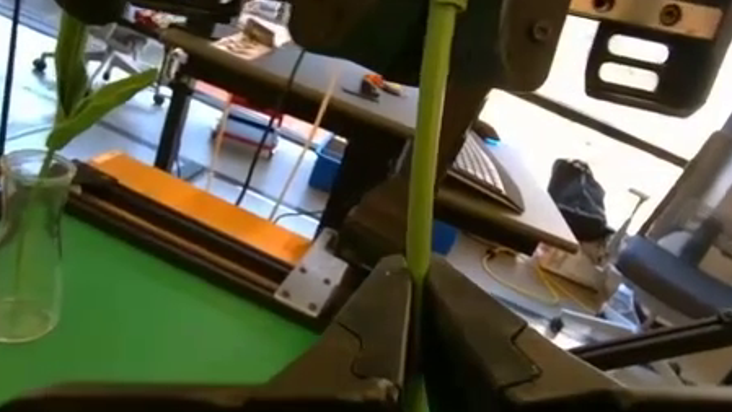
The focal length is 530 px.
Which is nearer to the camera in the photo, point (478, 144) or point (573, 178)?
point (478, 144)

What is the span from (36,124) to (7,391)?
257.5 centimetres

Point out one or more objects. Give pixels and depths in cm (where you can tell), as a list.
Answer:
- long thin green flower stem [429,137]: 10.5 cm
- clear glass flask-shaped vase [18,259]

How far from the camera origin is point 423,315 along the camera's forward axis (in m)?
0.091

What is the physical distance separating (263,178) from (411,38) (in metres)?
2.809

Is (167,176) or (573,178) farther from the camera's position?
(573,178)

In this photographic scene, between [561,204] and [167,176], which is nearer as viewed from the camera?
[167,176]

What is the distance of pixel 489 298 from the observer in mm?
84

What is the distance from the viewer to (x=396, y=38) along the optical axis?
14.4 cm

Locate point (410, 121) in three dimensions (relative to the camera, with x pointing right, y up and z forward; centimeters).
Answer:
(7.5, 14.3, 88.8)

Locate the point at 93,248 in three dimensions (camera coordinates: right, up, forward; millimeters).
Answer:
(-278, -43, 538)

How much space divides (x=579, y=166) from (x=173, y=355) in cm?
315.4

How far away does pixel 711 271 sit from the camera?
243.3 cm

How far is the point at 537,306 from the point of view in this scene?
271.4cm

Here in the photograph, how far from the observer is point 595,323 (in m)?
2.622

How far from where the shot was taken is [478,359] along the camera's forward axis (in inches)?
2.57

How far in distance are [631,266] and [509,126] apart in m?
1.398

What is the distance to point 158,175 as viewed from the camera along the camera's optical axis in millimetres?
694
